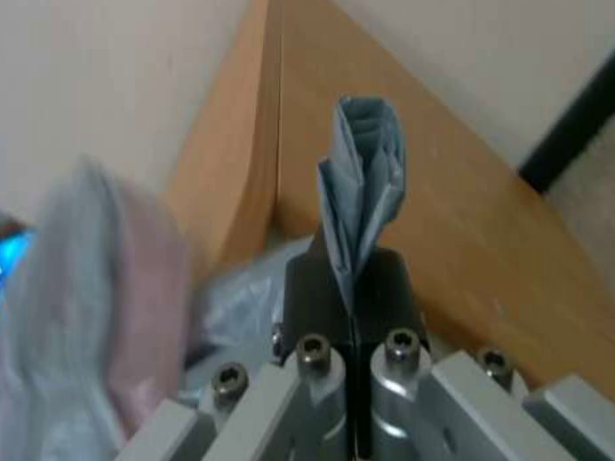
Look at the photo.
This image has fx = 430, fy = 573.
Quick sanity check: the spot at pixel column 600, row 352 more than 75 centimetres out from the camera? No.
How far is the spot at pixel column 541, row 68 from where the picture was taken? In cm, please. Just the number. 54.3
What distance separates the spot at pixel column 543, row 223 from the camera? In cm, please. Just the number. 48.2
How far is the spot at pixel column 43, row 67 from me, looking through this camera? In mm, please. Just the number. 505
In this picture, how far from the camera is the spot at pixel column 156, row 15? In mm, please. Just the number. 487
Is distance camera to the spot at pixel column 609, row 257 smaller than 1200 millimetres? Yes.
